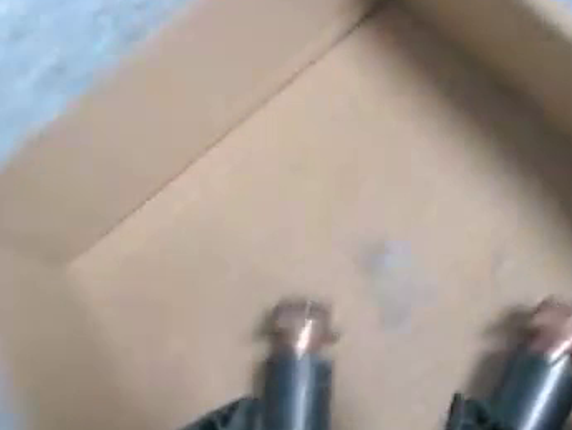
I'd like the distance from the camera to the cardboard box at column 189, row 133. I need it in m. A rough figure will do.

I'd say 0.23 m.

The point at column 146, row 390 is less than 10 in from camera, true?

Yep

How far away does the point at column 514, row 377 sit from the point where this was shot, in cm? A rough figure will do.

Maybe 17 cm.

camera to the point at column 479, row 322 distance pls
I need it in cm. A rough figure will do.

Its depth is about 19 cm.

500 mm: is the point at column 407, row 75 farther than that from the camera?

Nope

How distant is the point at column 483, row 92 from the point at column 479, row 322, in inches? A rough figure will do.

Around 3 in, point to point.

